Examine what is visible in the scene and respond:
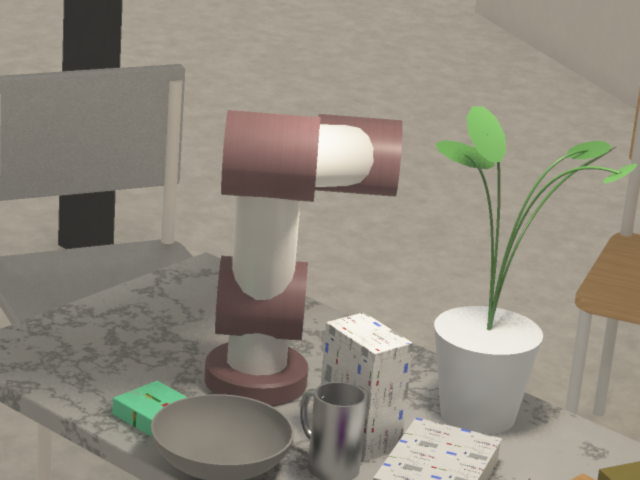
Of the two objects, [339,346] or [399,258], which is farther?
[399,258]

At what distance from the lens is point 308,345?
8.968ft

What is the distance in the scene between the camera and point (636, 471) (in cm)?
237.5

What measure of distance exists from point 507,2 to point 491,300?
4.798 meters

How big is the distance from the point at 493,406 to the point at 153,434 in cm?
46.8

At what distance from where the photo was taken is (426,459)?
93.94 inches

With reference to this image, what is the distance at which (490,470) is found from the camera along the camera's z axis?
2.427 m

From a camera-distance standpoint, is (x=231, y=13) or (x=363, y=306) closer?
(x=363, y=306)

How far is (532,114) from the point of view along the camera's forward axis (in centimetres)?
631.8

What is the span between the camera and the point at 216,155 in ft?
18.809

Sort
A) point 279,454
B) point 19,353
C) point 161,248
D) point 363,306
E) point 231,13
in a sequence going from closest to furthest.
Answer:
point 279,454
point 19,353
point 161,248
point 363,306
point 231,13

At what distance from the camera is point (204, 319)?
2.786 meters

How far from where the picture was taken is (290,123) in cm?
235.9

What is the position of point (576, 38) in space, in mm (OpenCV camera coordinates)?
(929, -730, 6752)

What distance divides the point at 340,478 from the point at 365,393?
4.47 inches

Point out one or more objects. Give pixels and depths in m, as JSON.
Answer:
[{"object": "bowl", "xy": [222, 436], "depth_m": 2.452}]

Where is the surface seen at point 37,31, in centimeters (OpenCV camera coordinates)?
(-102.0, -75.3, 673.6)

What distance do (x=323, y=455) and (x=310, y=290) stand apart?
99.11 inches
